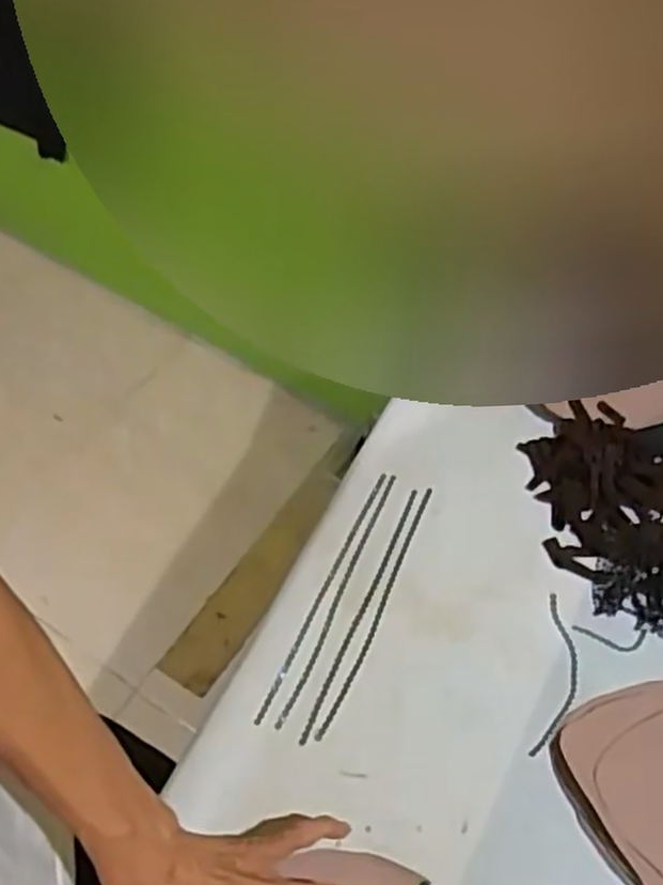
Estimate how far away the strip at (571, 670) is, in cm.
65.2
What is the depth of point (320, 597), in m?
0.669
